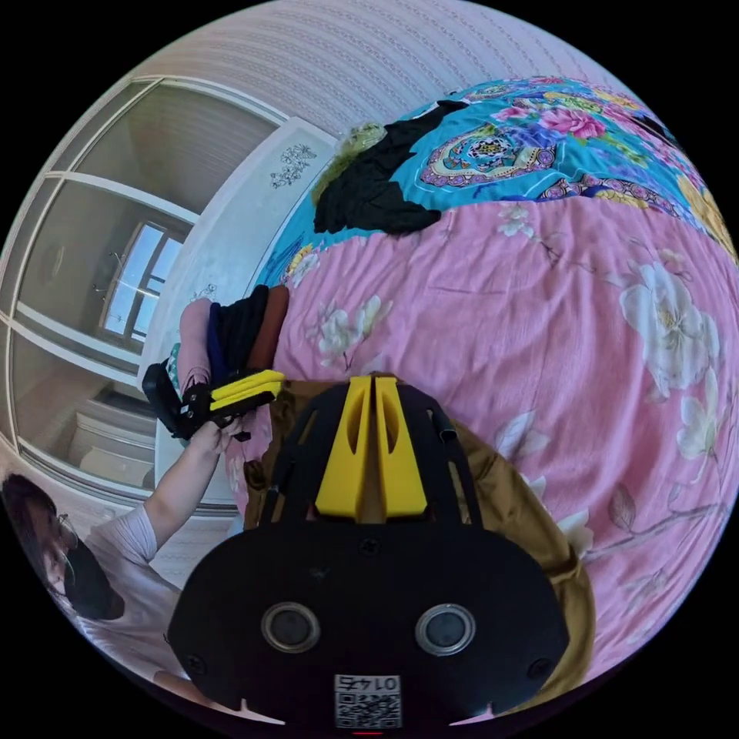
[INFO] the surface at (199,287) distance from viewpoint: 40.7 inches.
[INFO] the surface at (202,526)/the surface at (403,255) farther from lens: The surface at (202,526).
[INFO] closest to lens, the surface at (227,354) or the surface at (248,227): The surface at (227,354).
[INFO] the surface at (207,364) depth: 21.1 inches.
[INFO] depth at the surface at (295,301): 24.9 inches.
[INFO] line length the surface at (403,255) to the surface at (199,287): 52.9 inches.
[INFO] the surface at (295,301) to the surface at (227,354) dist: 10.6 inches.
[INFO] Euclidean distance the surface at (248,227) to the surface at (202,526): 97.7 inches.
